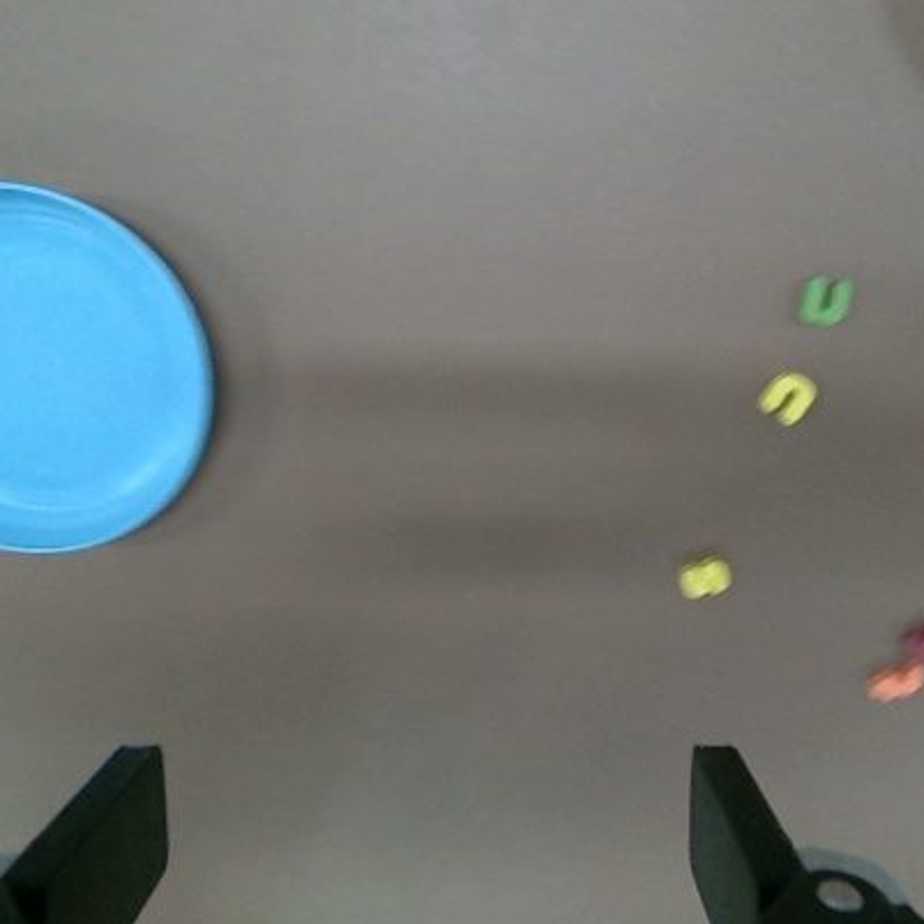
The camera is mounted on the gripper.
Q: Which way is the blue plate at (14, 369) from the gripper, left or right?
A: I'm going with left.
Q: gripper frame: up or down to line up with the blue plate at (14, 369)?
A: It's up.
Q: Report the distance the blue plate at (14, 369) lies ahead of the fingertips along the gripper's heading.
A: Approx. 31.8 cm.
